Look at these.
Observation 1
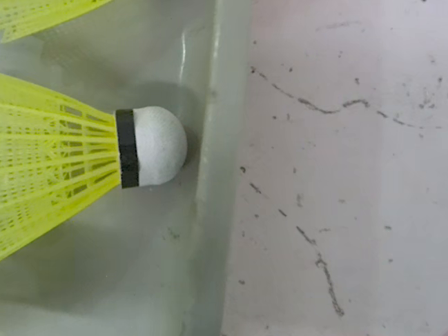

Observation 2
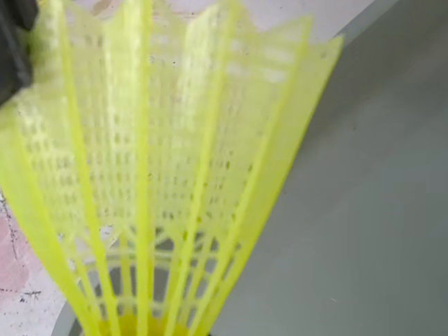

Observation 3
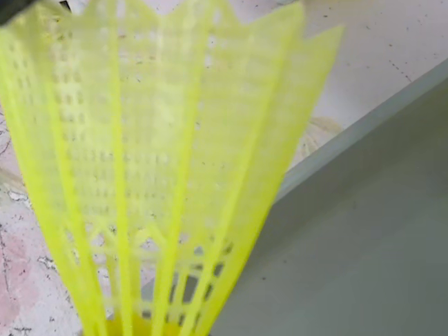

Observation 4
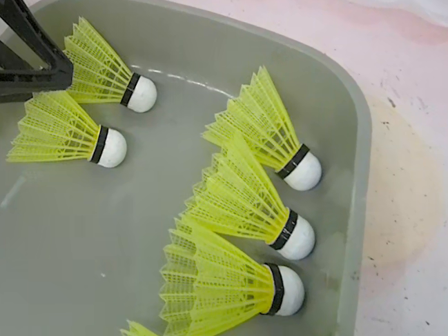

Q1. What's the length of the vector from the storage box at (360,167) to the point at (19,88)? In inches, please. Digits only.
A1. 7.7

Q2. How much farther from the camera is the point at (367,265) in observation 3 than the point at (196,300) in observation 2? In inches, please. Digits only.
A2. 8.0

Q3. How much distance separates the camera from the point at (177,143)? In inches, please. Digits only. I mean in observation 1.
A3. 6.1

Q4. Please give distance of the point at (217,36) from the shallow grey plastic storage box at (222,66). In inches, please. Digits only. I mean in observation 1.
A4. 0.3

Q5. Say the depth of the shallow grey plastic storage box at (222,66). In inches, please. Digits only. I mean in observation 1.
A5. 4.4

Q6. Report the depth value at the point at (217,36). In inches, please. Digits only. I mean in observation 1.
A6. 4.4

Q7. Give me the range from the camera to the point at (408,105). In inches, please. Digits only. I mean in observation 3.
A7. 10.3

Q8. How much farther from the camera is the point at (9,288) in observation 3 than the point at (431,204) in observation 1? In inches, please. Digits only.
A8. 4.3

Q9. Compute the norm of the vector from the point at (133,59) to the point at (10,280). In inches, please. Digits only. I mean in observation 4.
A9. 7.4

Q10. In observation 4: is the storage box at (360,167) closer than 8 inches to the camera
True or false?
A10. False

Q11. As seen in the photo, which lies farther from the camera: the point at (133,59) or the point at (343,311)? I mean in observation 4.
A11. point at (133,59)

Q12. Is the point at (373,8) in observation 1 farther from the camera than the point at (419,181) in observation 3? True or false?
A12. False

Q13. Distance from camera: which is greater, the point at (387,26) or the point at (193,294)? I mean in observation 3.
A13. point at (387,26)

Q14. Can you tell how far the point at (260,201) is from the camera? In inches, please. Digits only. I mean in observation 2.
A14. 3.4

